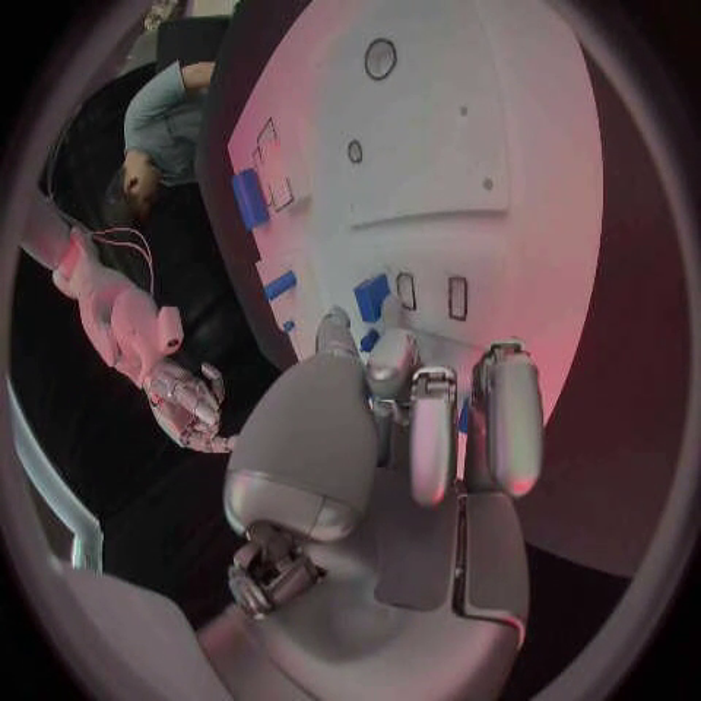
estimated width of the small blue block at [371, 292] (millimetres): 24
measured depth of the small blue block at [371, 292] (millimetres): 140
